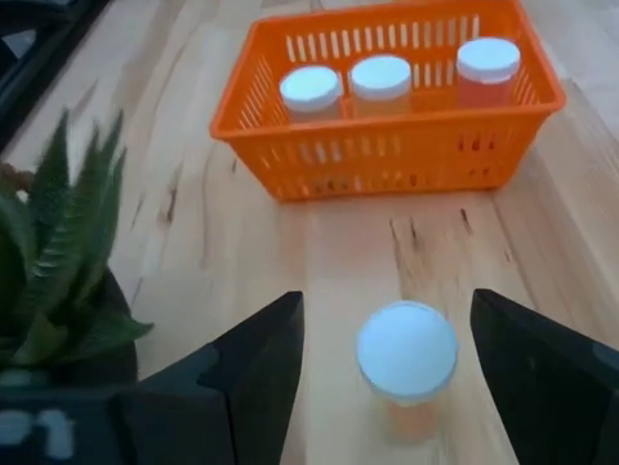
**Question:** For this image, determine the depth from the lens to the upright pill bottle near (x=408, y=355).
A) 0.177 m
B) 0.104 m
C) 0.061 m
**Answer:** B)

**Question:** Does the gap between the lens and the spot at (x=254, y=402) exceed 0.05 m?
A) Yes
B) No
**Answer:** A)

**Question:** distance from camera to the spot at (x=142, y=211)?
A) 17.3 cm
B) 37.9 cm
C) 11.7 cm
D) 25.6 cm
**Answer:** D)

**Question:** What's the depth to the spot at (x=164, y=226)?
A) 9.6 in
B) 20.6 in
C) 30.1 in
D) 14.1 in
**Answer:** A)

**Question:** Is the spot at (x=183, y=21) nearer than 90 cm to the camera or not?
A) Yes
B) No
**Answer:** A)

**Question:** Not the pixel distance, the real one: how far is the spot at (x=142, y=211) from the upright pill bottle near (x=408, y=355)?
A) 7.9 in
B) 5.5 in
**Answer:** A)

